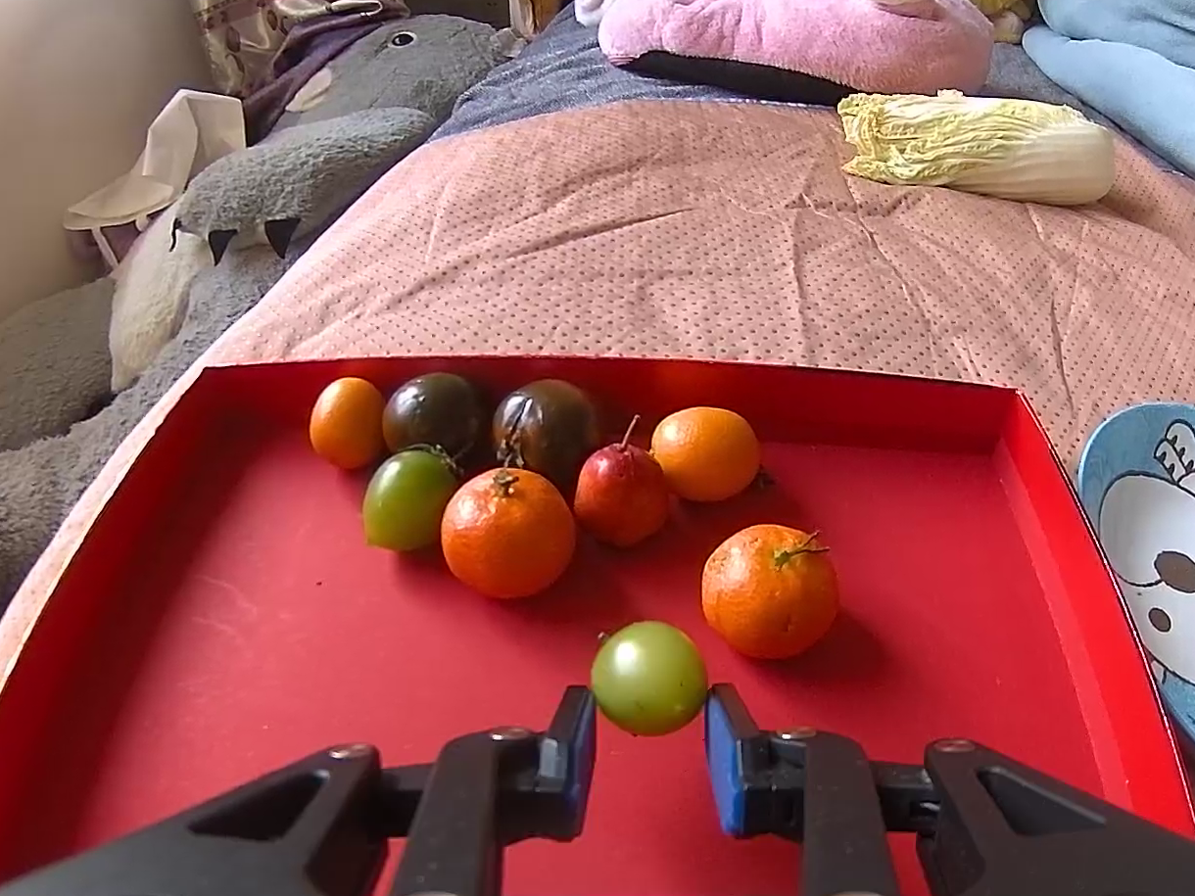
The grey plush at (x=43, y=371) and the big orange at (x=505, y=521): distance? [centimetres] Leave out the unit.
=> 87.5
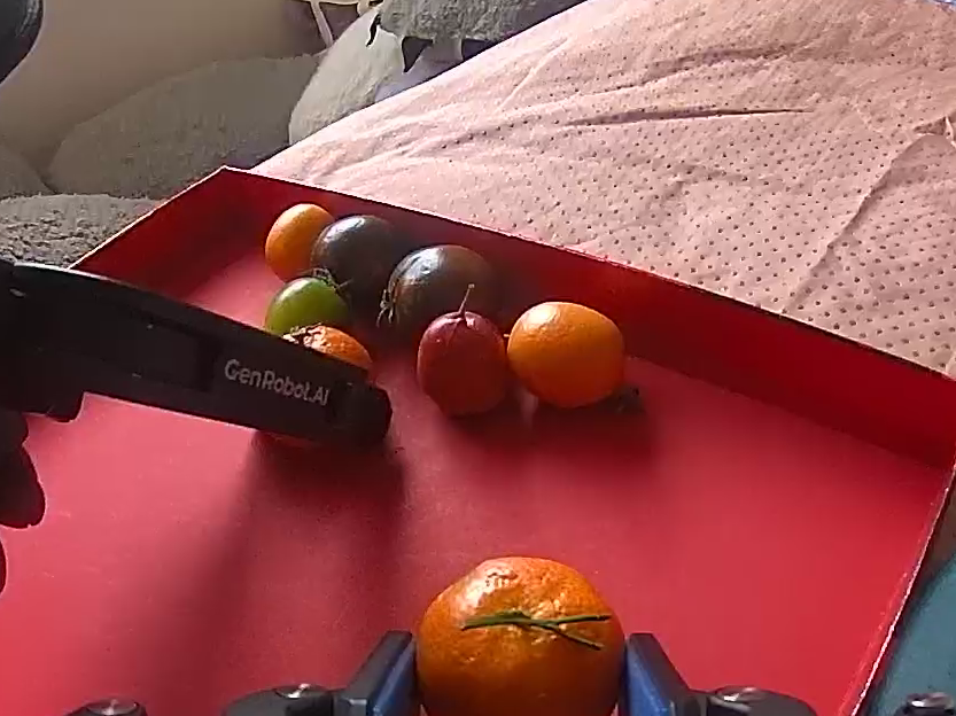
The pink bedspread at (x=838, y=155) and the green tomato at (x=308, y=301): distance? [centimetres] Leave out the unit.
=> 24.3
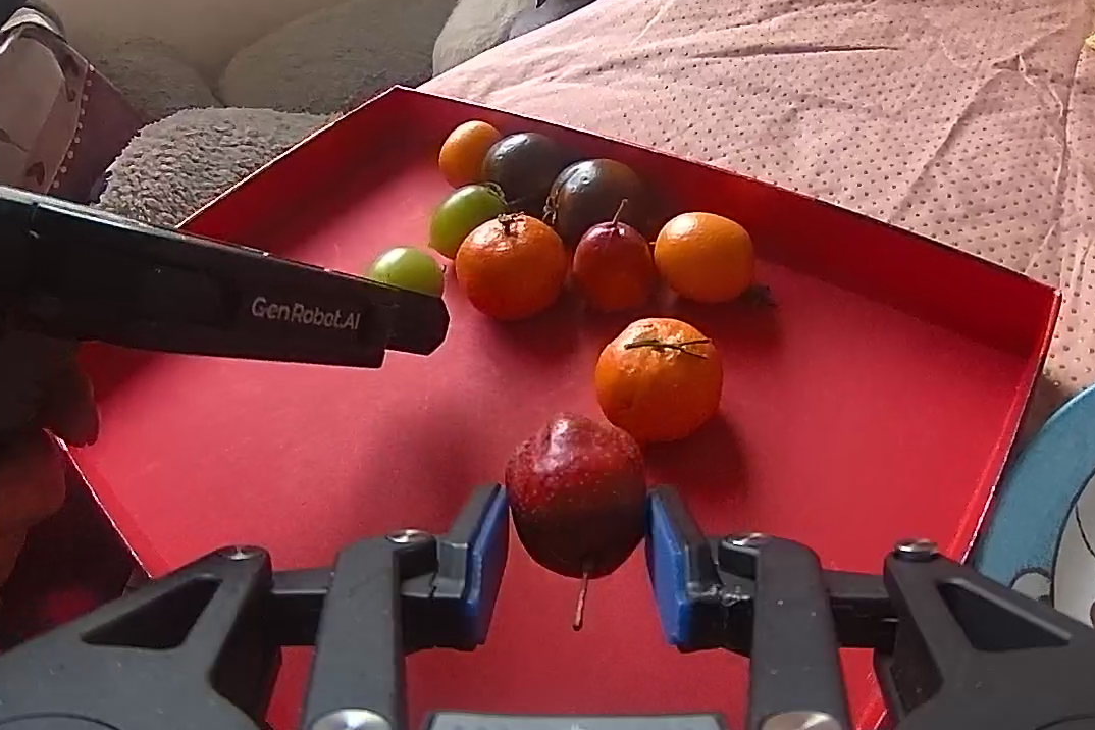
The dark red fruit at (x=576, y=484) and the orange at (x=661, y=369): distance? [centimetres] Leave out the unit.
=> 9.6
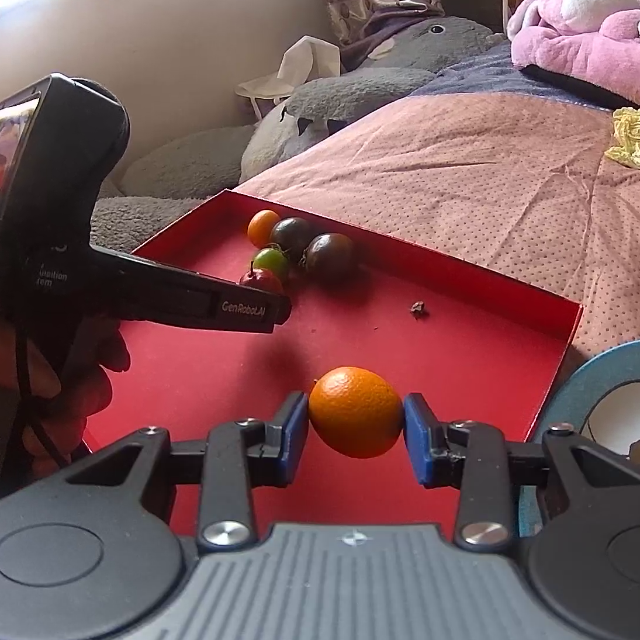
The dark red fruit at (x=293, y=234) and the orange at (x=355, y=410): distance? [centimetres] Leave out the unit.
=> 22.5
